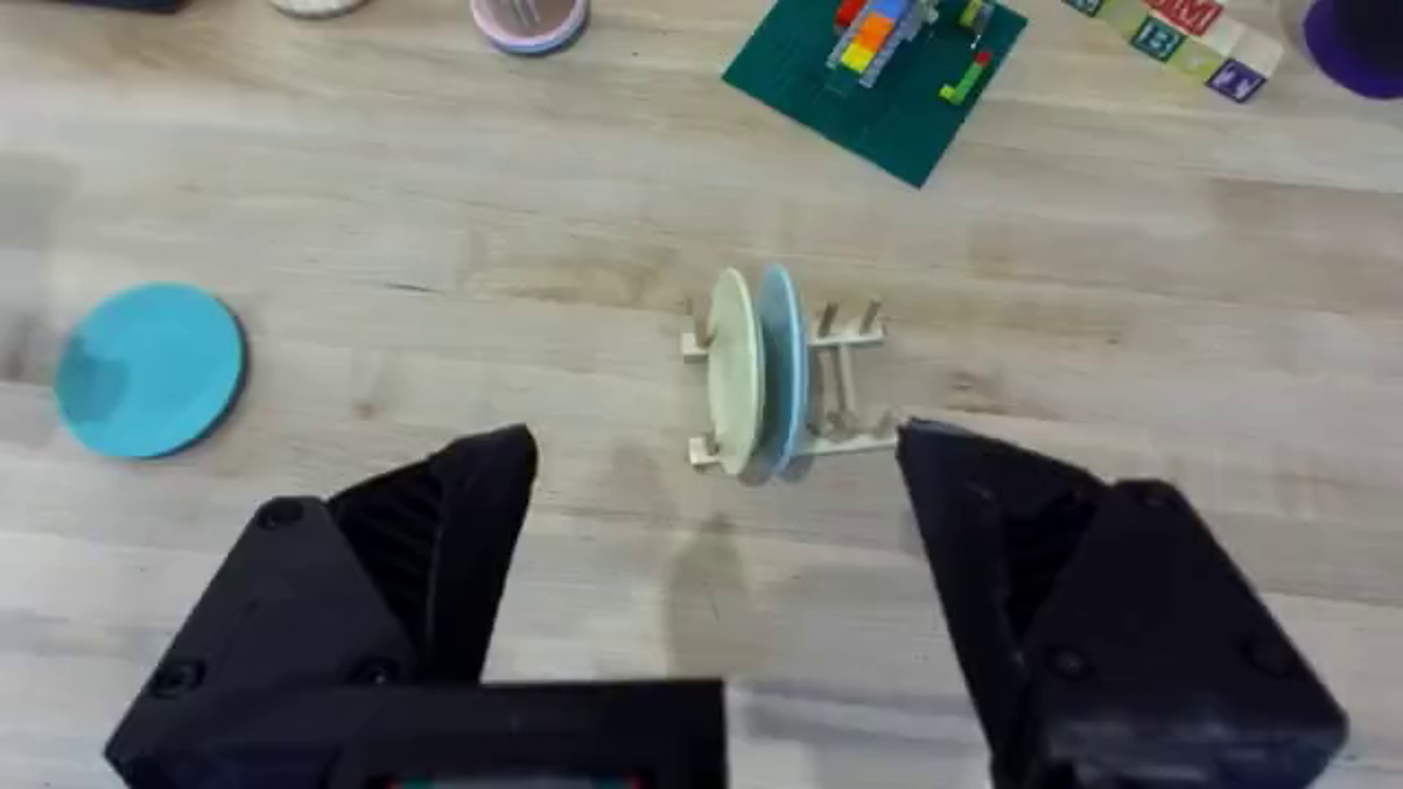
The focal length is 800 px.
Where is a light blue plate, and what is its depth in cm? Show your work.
Pixel: (147, 380)
Edge pixels: (59, 401), (242, 340)
Size in the image = √((242 − 59)² + (401 − 340)²) = 193 px
Actual size ≈ 11.7 cm
Distance = focal length × actual size ÷ size in the image = 800 × 11.7 ÷ 193 = 48.5 cm
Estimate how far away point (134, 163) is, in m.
0.552
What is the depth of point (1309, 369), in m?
0.509
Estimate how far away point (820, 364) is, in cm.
50.8
